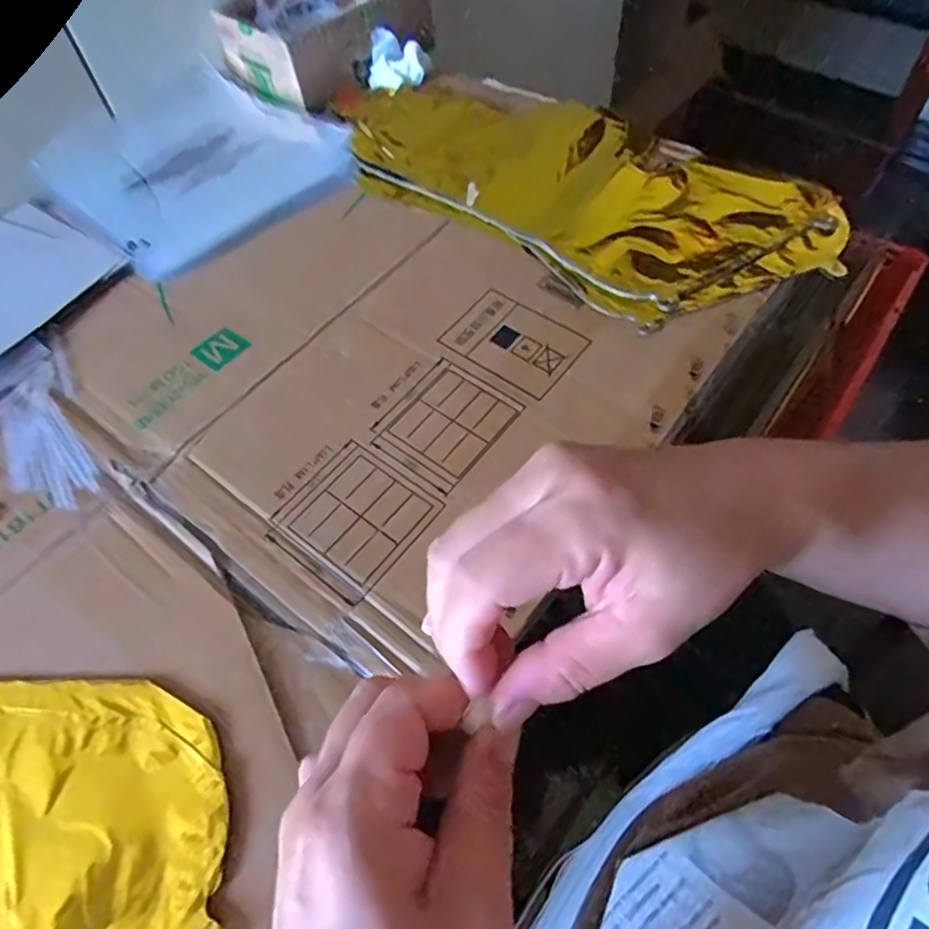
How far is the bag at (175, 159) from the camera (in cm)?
60.1
